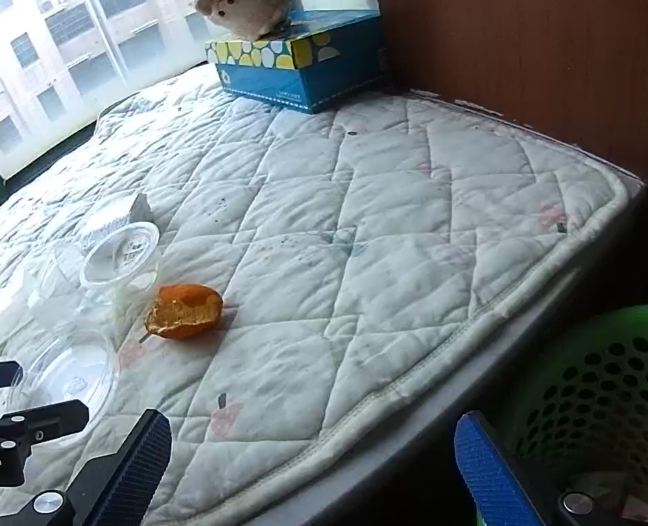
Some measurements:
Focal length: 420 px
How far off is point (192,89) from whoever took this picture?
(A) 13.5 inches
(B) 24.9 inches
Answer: B
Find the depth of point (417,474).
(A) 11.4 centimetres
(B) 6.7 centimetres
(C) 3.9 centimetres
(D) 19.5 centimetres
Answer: D
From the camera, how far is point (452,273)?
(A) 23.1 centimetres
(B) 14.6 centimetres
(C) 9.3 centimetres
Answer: A
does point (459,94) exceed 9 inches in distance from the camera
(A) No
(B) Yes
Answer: B
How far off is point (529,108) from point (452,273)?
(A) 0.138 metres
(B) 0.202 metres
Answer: B
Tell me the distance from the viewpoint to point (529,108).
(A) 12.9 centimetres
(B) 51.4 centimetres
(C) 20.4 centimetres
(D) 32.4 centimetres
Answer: D
